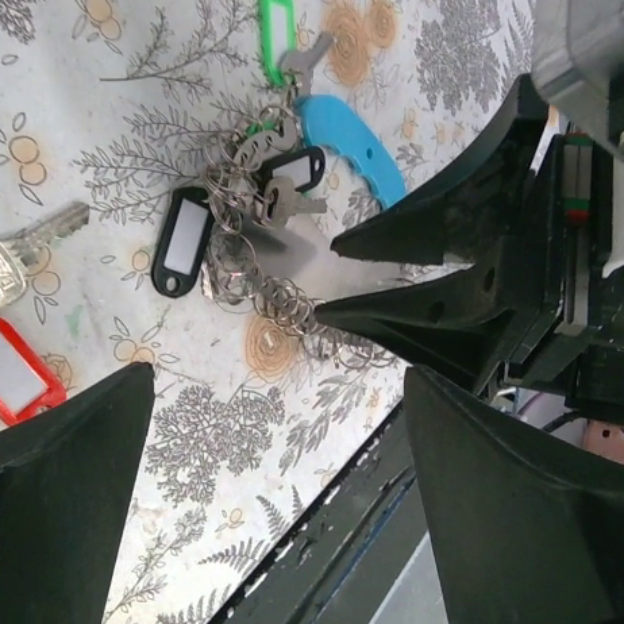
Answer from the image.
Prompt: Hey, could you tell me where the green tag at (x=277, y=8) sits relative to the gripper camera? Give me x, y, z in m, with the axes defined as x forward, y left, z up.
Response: (0.252, 0.005, 0.144)

